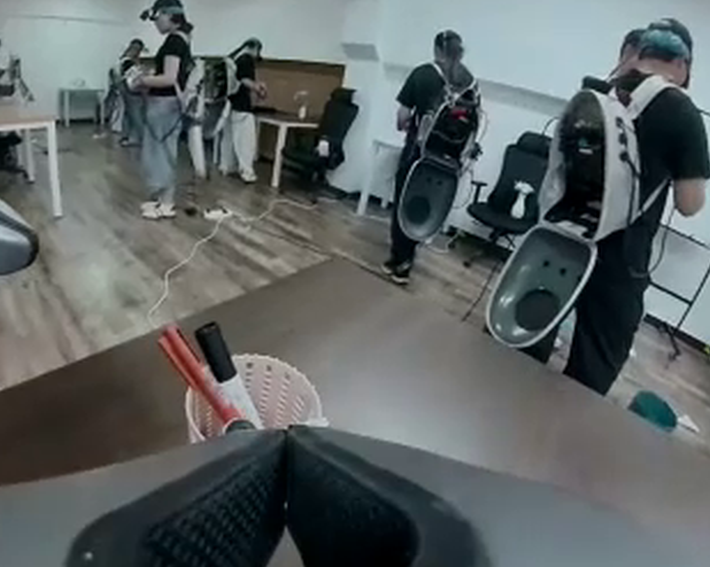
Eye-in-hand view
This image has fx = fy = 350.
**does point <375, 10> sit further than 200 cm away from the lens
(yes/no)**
Yes.

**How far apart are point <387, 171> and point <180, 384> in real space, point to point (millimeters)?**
About 3396 mm apart.

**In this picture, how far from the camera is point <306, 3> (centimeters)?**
That's 309.2 cm.

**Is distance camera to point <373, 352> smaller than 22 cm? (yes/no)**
No.

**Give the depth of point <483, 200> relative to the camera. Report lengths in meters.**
Maybe 3.154 m.

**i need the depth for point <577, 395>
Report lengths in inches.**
The camera is 18.0 in from point <577, 395>.

